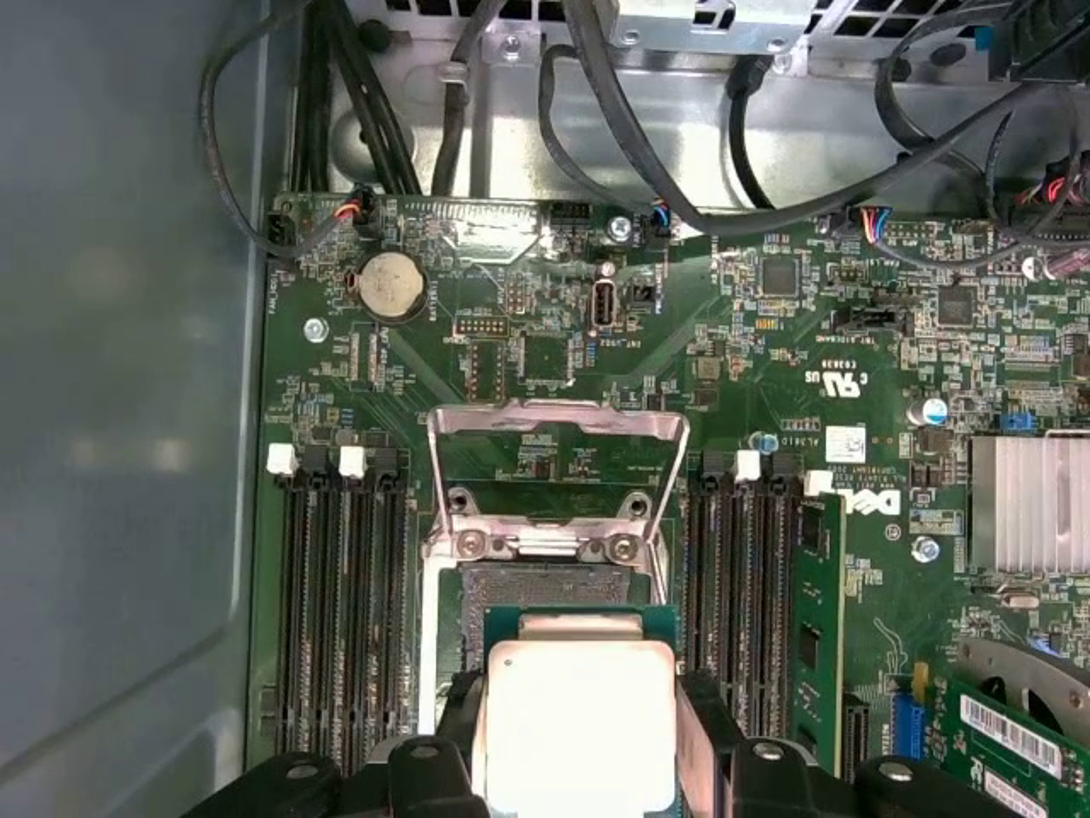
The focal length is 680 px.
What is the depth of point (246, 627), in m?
0.206
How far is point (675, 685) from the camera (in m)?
0.148
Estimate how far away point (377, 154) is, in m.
0.224
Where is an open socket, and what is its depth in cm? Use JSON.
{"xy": [549, 587], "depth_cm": 20.5}
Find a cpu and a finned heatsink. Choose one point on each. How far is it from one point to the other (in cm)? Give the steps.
Cpu: pixel (574, 725), depth ~ 14.8 cm
Finned heatsink: pixel (1031, 501), depth ~ 20.0 cm
Difference across the image ~ 14.5 cm
Depth difference = 20.0 - 14.8 = 5.2 cm
Straight-line distance = sqrt(difference across the image**2 + depth difference**2) = sqrt(14.5**2 + 5.2**2) = 15.4 cm
